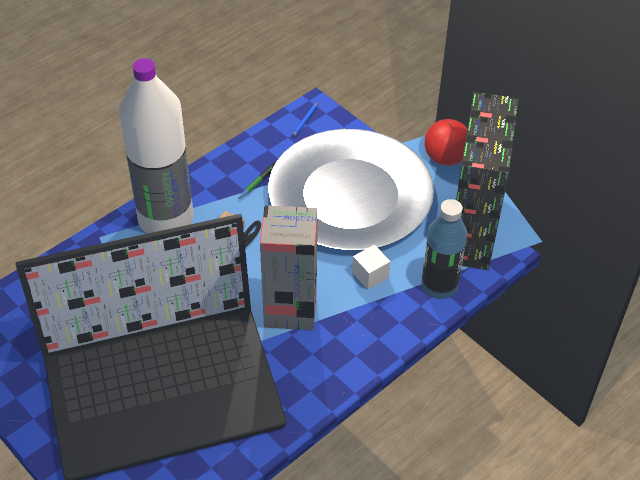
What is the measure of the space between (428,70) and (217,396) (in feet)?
6.694

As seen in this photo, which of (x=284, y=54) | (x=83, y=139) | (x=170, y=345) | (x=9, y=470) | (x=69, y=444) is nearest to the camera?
(x=69, y=444)

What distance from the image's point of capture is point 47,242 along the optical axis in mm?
2888

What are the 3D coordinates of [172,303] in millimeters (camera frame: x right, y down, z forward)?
(-208, 90, 1543)

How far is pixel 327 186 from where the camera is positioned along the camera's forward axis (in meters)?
1.771

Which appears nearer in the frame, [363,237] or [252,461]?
[252,461]

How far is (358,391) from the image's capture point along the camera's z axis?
152.5cm

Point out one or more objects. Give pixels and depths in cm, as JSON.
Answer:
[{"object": "laptop", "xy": [150, 346], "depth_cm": 155.5}, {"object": "bottle", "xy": [444, 252], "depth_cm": 154.9}]

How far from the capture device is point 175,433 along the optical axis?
1465mm

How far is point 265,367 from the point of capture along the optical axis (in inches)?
60.41

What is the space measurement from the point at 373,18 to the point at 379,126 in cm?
49.7

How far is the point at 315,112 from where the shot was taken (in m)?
1.889

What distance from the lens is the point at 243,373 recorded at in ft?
5.012

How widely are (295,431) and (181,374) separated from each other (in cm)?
18.0

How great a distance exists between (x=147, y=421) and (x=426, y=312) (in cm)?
43.6

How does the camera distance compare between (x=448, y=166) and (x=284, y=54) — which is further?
(x=284, y=54)

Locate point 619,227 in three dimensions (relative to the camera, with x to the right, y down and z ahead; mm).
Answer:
(568, -24, 2072)

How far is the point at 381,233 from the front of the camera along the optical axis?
1697 millimetres
